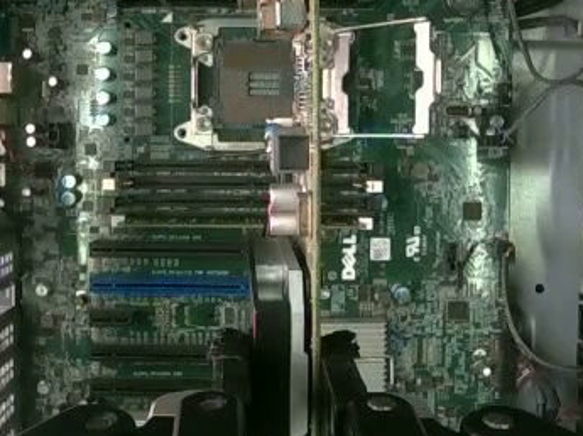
### What depth would a depth sensor at the camera report for the spot at pixel (x=85, y=46)? Answer in a sentence.
The z-distance from the camera to the spot at pixel (x=85, y=46) is 37.3 cm.

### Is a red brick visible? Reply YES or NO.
NO.

### How far does the camera sit from the spot at pixel (x=354, y=404)? Answer in a sentence.
Along the camera's viewing axis, the spot at pixel (x=354, y=404) is 11.6 cm out.

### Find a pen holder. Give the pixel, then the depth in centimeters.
The camera can't see the pen holder from here.

